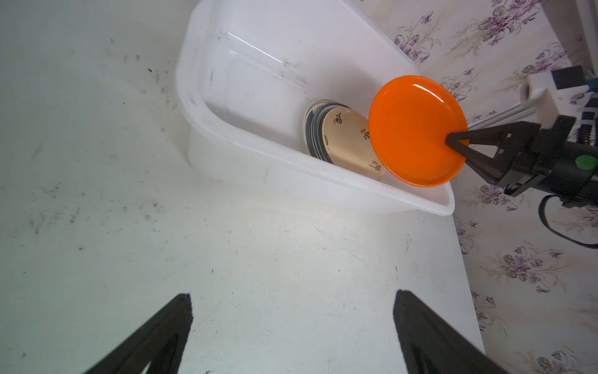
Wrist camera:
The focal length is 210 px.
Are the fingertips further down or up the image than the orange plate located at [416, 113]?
down

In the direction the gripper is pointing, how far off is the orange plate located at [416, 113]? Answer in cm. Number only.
26.7

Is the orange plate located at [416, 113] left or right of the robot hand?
right

